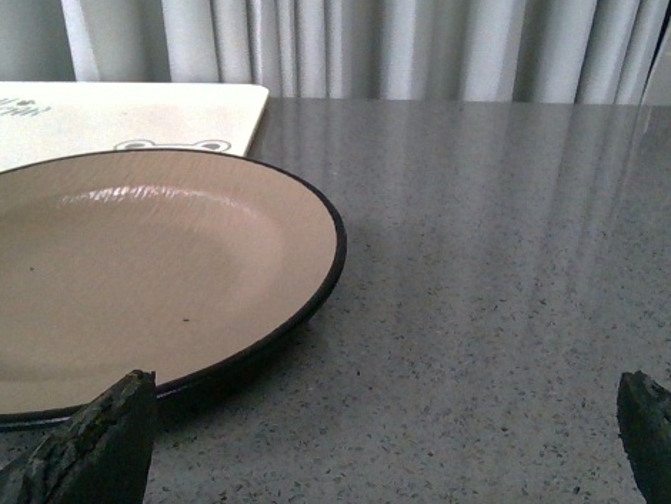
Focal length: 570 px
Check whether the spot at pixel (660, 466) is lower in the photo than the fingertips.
Yes
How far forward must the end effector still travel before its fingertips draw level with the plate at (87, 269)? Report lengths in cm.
18.0 cm
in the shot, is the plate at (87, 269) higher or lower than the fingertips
Higher
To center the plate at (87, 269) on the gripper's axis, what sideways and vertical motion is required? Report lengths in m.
Left 0.135 m; down 0.083 m
